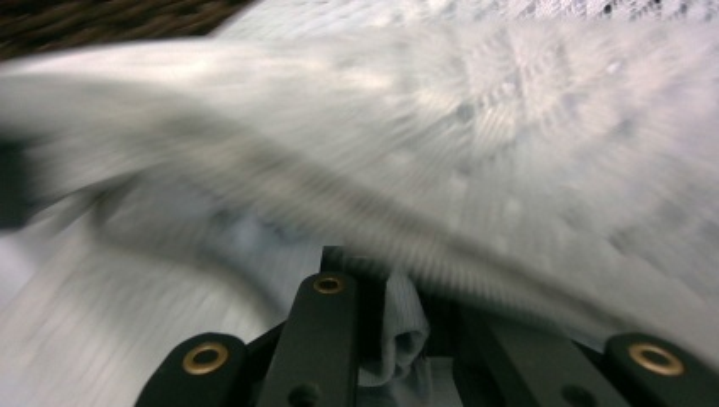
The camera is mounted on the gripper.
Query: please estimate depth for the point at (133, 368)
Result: about 90 mm
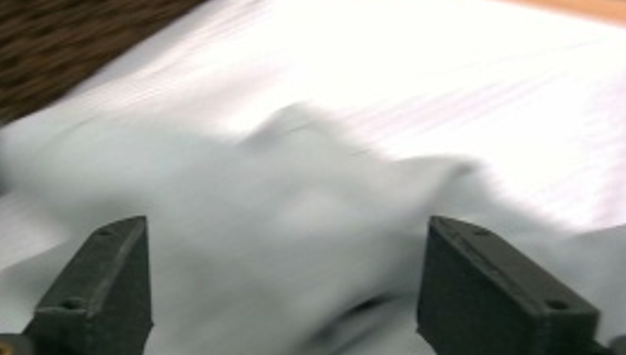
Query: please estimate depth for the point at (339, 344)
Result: about 160 mm
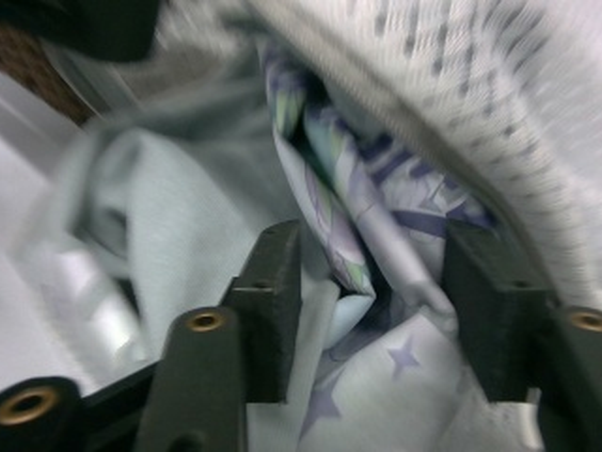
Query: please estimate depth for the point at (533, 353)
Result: about 65 mm
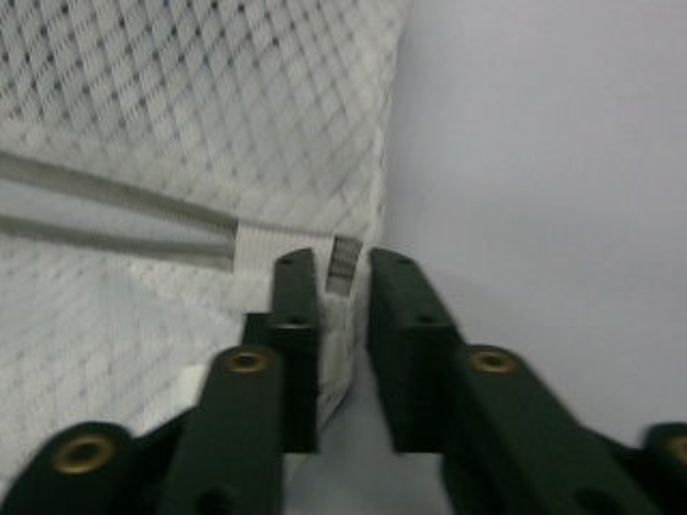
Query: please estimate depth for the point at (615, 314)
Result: about 130 mm
